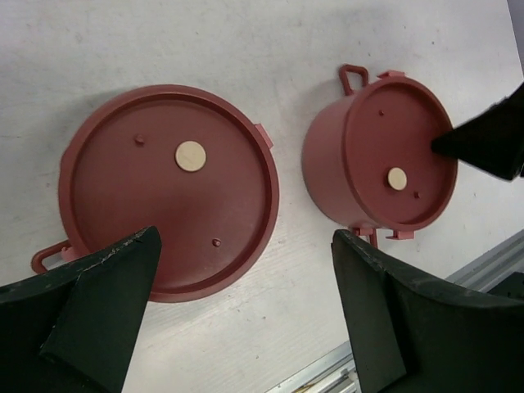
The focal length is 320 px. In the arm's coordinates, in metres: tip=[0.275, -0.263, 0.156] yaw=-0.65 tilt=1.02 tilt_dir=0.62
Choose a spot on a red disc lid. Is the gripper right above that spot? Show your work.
Red disc lid: at (168, 157)
Where the gripper would land: (196, 230)
Gap right in the image ≈ -0.020 m
Gap up in the image ≈ 0.050 m
Image right, in the arm's axes = (cos(yaw), sin(yaw)) = (cos(-0.65), sin(-0.65)) = (0.796, -0.605)
Image up, in the arm's axes = (-sin(yaw), cos(yaw)) = (0.605, 0.796)
Move = gap right · image right + gap up · image up = -0.020 · (0.796, -0.605) + 0.050 · (0.605, 0.796) = (0.014, 0.052) m
Target = tip + move = (0.275, -0.263) + (0.014, 0.052) = (0.289, -0.211) m
Distance to move = √(0.014² + 0.052²) = 0.054 m
Lined up (within 0.02 m)? 0.054 ≥ 0.02, so no
